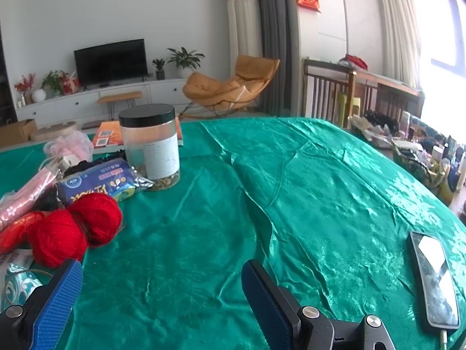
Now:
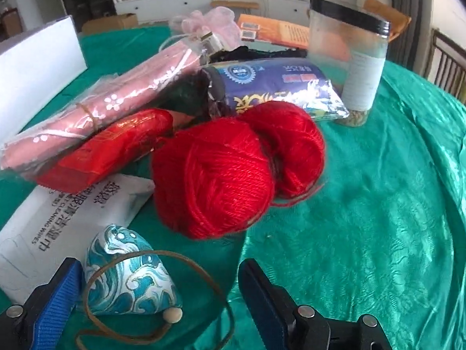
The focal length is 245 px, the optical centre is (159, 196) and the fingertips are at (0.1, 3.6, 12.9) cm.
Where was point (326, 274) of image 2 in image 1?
[129, 273]
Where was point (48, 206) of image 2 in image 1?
out of view
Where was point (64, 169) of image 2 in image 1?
out of view
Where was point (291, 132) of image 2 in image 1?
[89, 208]
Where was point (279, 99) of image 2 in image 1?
[95, 191]
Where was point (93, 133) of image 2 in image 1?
[3, 228]
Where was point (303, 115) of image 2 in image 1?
[100, 197]
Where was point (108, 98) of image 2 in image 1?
[8, 209]
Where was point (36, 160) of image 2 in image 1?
out of view
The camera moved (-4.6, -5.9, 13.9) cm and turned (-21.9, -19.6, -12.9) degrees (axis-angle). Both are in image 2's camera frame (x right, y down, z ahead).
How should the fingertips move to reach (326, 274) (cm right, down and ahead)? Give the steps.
Same point in image 1: (129, 273)
Lens distortion: too large to triangulate
Depth ≈ 10.8 cm
Right of the camera ≈ 9.4 cm
Down from the camera ≈ 4.4 cm
From the fingertips = (right, down, depth) − fingertips = (9.4, 4.4, 10.8) − (0.1, 3.6, 12.9) = (9.3, 0.8, -2.1) cm
Is that point where the fingertips would close? no
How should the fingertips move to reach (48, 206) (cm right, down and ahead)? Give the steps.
Same point in image 1: out of view, so can't triangulate
Depth ≈ 14.8 cm
Right of the camera ≈ -7.2 cm
Down from the camera ≈ 0.7 cm
From the fingertips = (right, down, depth) − fingertips = (-7.2, 0.7, 14.8) − (0.1, 3.6, 12.9) = (-7.3, -2.9, 1.9) cm
Is that point where the fingertips would close? no
